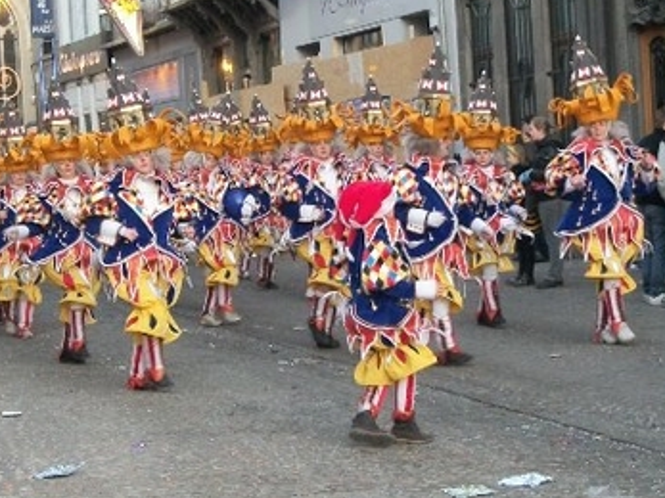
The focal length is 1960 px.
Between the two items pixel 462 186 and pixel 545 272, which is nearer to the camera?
pixel 462 186

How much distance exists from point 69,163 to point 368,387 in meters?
5.96

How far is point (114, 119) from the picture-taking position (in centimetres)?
1456

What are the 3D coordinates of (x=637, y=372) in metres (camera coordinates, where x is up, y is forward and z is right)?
(-0.82, 13.08, 2.03)

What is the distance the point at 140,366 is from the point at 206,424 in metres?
1.85

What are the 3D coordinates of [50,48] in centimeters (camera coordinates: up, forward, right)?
(598, 5849, -842)

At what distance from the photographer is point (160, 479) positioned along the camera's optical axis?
390 inches

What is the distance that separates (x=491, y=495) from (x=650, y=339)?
608cm

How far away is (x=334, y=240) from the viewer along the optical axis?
15.6 m

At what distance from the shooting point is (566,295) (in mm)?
19275

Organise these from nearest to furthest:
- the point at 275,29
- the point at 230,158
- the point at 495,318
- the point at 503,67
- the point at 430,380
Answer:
the point at 430,380 → the point at 495,318 → the point at 230,158 → the point at 503,67 → the point at 275,29

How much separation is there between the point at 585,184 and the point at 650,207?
3405 mm

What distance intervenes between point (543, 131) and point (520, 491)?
1227 cm

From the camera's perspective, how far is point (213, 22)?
139ft

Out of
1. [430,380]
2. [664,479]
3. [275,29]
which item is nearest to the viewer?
[664,479]

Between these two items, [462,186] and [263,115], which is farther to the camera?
[263,115]

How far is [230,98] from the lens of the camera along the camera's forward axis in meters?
24.0

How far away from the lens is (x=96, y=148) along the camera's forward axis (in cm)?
1534

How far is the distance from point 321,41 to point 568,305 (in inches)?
720

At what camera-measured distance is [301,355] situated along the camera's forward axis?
1542 centimetres

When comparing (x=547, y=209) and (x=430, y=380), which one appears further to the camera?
(x=547, y=209)

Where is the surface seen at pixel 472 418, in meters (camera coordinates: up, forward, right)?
(-0.99, 11.52, 0.82)

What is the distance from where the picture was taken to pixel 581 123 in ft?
49.0
